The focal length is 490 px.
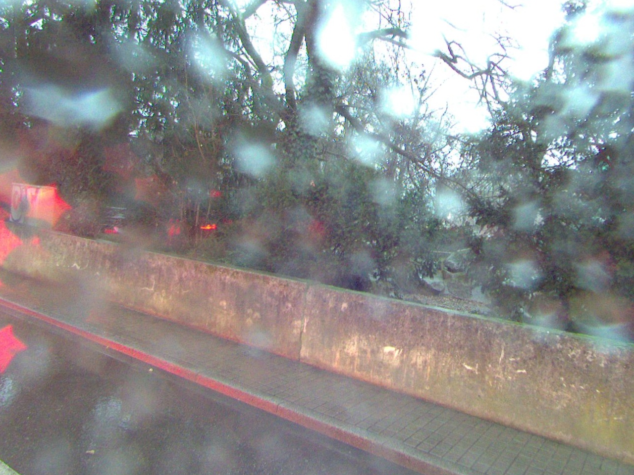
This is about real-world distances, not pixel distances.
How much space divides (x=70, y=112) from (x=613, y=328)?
9108 mm

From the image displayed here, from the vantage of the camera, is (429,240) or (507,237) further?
(429,240)

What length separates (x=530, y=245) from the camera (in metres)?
5.42

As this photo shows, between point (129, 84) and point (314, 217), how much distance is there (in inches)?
177

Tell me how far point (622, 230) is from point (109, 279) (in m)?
6.77

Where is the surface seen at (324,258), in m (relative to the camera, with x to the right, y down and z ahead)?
(0.11, 0.25, 6.27)

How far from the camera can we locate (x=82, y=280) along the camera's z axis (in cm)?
782

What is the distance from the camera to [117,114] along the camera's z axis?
8715mm

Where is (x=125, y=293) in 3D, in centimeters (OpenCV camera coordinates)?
(-261, 74, 715)

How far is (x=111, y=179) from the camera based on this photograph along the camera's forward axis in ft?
31.0

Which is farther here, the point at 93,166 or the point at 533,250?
the point at 93,166

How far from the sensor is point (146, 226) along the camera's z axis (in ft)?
30.0

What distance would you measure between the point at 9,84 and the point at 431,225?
41.8 ft

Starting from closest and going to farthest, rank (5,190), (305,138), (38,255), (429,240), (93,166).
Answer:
(429,240), (305,138), (38,255), (93,166), (5,190)

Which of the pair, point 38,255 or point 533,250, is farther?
point 38,255

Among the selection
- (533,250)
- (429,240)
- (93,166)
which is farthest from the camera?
(93,166)

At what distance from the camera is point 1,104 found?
14.0 metres

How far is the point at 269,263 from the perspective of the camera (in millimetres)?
7073

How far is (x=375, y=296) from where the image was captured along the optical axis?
640 cm

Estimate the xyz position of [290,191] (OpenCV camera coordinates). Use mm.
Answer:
(-322, -581, 6546)

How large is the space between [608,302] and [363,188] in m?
3.13

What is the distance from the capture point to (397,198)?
648 cm

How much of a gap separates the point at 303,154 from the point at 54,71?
4.85m
